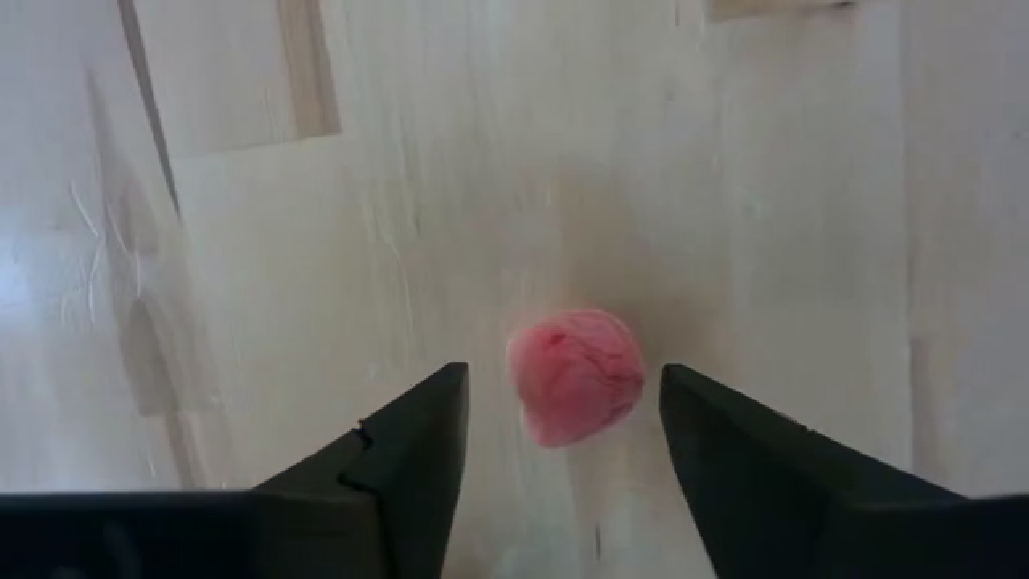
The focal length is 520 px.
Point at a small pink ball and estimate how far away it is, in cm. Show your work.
Position in the image: (574, 375)
Opposite edges: (518, 392), (640, 356)
Size in pixels = √((640 − 518)² + (392 − 356)²) = 127 px
Actual size ≈ 2.6 cm
Distance from the camera = focal length × actual size ÷ size in pixels = 520 × 2.6 ÷ 127 = 10.6 cm
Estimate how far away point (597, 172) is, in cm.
11.9
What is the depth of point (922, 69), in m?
0.111
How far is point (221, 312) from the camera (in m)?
0.133
